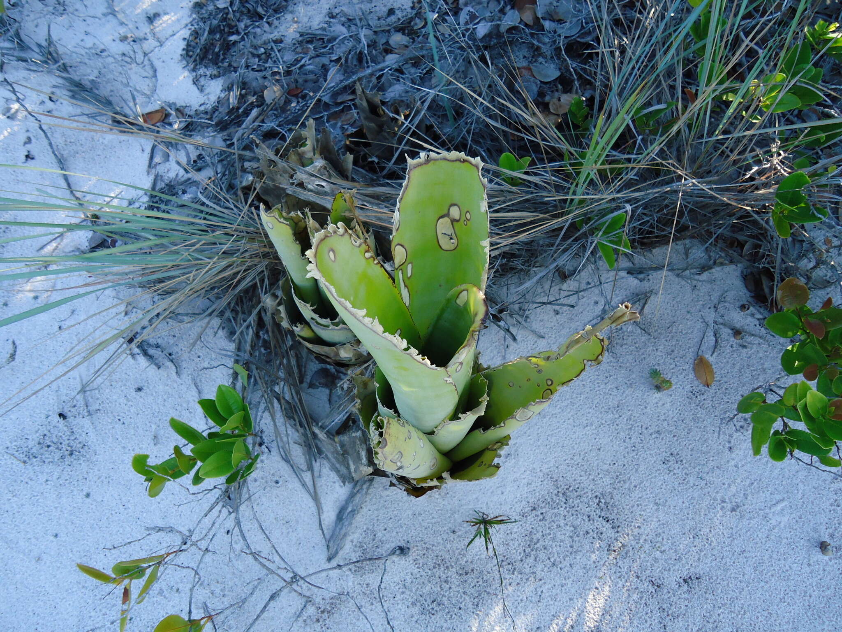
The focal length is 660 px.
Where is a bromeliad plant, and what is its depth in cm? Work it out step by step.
Position in the image: (439, 332)
Endpoints: (411, 160), (471, 479)
Size in the image = √((471 - 411)² + (479 - 160)²) = 325 px
Actual size ≈ 34.0 cm
Distance = focal length · actual size / size in the image = 660 · 34.0 / 325 = 69.0 cm
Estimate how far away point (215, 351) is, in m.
1.045
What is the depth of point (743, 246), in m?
1.071
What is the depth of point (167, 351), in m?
1.050
